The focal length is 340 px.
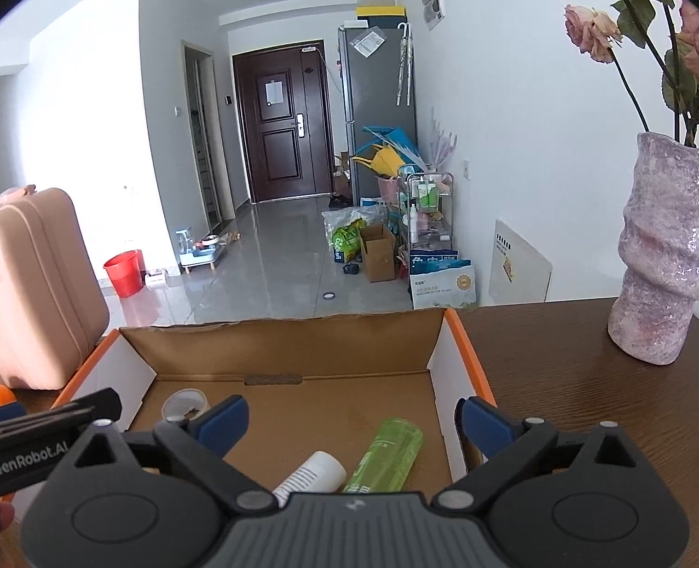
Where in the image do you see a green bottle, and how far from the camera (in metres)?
[389,454], 0.196 metres

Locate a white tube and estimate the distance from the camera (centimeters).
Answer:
(315, 474), 18.7 centimeters

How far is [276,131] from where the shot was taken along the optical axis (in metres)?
4.031

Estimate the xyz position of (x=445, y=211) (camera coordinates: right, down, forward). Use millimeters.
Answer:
(499, -386, 1735)

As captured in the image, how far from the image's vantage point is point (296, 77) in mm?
3712

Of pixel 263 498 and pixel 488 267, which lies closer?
pixel 263 498

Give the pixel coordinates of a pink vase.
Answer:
(664, 258)

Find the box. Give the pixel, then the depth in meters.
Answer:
(462,354), 0.225 meters

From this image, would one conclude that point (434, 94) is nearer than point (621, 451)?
No

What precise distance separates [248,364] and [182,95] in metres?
3.228

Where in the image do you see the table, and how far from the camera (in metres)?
(563,368), 0.284 metres

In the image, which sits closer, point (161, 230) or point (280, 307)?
point (280, 307)

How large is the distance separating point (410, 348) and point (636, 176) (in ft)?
0.988

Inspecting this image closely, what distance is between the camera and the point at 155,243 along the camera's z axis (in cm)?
238.8

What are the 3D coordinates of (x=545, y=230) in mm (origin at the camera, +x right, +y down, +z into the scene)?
(564, -167, 871)

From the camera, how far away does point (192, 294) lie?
2262 millimetres

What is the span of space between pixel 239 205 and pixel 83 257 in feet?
13.157

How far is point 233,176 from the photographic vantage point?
3819 millimetres

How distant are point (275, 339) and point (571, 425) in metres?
0.267

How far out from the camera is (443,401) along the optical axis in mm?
249

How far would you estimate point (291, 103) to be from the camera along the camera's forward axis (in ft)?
12.701

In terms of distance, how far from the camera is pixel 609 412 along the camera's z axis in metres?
0.225
